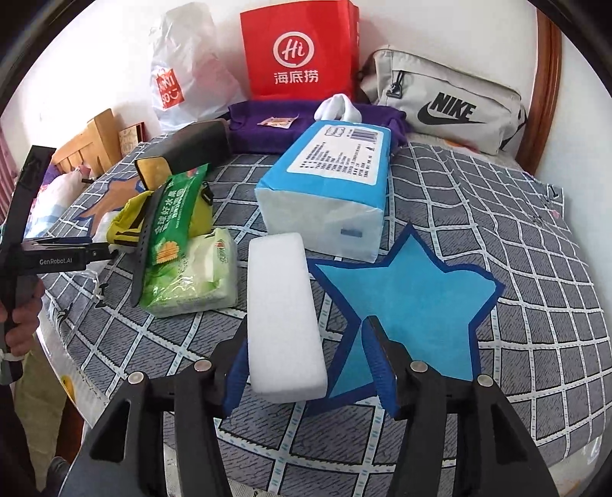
- Could you tell me the width of the white foam block near (280, 309)?
1) 3.1 centimetres 2) 1.6 centimetres 3) 6.3 centimetres 4) 12.5 centimetres
- 1
- i need the depth for the white foam block near (280, 309)
1) 6.3 centimetres 2) 10.3 centimetres
- 2
